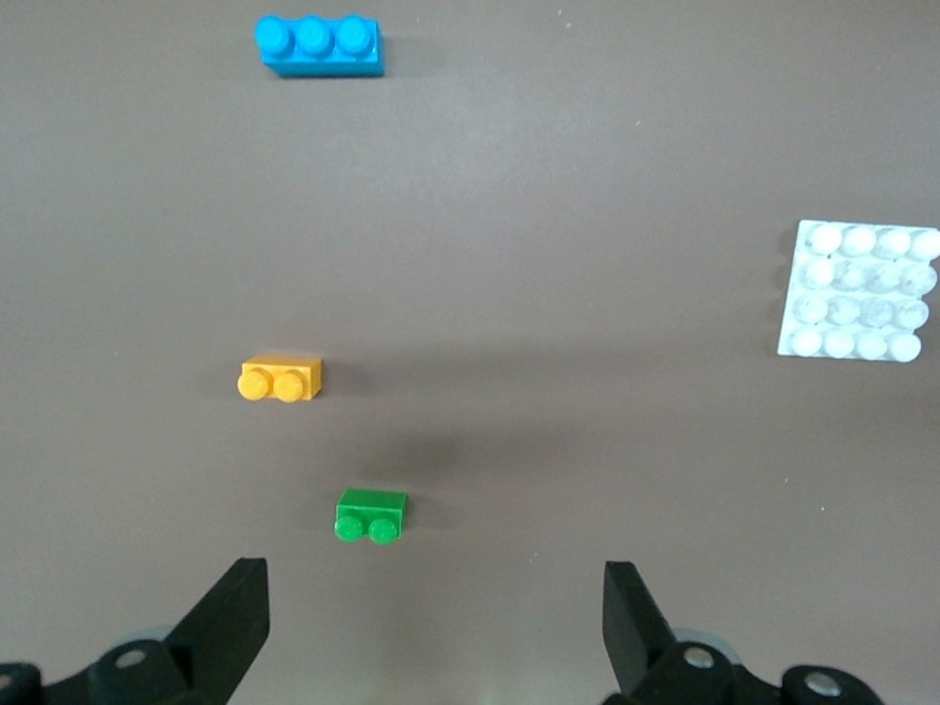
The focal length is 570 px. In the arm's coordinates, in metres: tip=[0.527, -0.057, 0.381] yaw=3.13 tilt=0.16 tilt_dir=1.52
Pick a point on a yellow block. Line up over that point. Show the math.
Yellow block: at (269, 375)
Spot straight below the gripper: (466, 324)
Offset right in the picture ≈ -0.175 m
Offset up in the picture ≈ -0.034 m
Picture right, in the arm's axes = (cos(yaw), sin(yaw)) = (cos(3.13), sin(3.13)) = (-1.000, 0.012)
Picture up, in the arm's axes = (-sin(yaw), cos(yaw)) = (-0.012, -1.000)
Move = offset right × picture right + offset up × picture up = -0.175 × (-1.000, 0.012) + (-0.034) × (-0.012, -1.000) = (0.175, 0.032) m
Target = tip + move = (0.527, -0.057) + (0.175, 0.032) = (0.702, -0.025) m
Distance to move = √(0.175² + 0.032²) = 0.178 m
Lined up before moving (within 0.02 m)? 0.178 ≥ 0.02, so no
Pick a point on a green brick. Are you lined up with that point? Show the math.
Green brick: at (373, 513)
Spot straight below the gripper: (466, 324)
Offset right in the picture ≈ -0.091 m
Offset up in the picture ≈ -0.174 m
Picture right, in the arm's axes = (cos(yaw), sin(yaw)) = (cos(3.13), sin(3.13)) = (-1.000, 0.012)
Picture up, in the arm's axes = (-sin(yaw), cos(yaw)) = (-0.012, -1.000)
Move = offset right × picture right + offset up × picture up = -0.091 × (-1.000, 0.012) + (-0.174) × (-0.012, -1.000) = (0.093, 0.173) m
Target = tip + move = (0.527, -0.057) + (0.093, 0.173) = (0.620, 0.116) m
Distance to move = √(0.093² + 0.173²) = 0.196 m
Lined up (within 0.02 m)? 0.196 ≥ 0.02, so no
